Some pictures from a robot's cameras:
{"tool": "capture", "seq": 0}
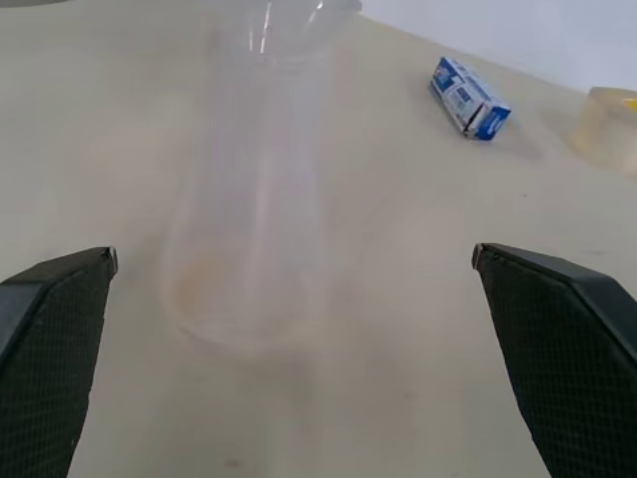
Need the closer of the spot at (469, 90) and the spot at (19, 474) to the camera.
The spot at (19, 474).
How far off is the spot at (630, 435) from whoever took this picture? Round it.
About 0.07 m.
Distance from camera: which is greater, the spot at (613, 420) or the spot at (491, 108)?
The spot at (491, 108).
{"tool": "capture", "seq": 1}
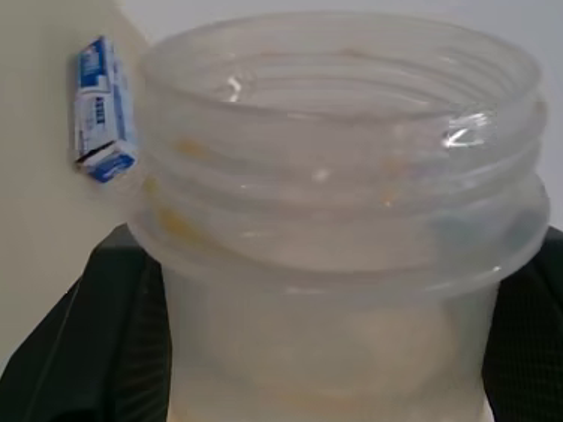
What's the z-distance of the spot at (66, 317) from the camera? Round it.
About 0.07 m.
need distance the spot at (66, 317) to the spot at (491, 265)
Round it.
About 0.05 m.
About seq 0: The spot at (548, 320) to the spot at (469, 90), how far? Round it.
About 0.50 m.
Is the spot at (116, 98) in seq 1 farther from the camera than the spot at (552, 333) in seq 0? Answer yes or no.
Yes.
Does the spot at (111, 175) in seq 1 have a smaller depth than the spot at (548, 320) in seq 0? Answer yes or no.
No.
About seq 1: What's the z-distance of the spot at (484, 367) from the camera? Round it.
About 0.08 m.
